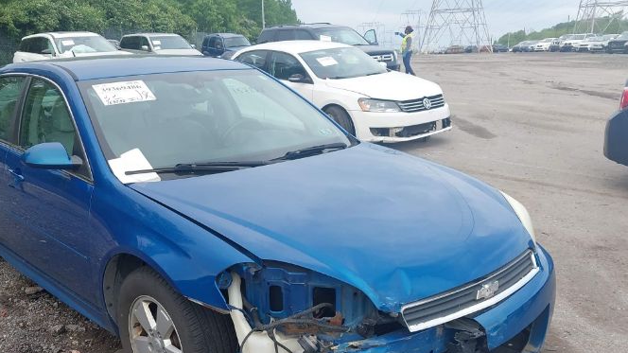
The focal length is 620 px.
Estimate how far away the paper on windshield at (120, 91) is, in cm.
364.3
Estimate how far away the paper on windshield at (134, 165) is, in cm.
325.4
